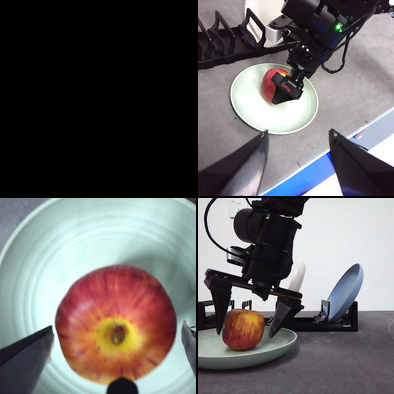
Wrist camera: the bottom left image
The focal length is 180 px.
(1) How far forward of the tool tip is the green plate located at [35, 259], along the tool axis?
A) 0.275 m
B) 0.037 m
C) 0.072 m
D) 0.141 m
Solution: B)
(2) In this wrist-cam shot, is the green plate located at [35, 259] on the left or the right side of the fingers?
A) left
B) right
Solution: A)
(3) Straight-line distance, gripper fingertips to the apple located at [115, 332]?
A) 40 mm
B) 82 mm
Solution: A)
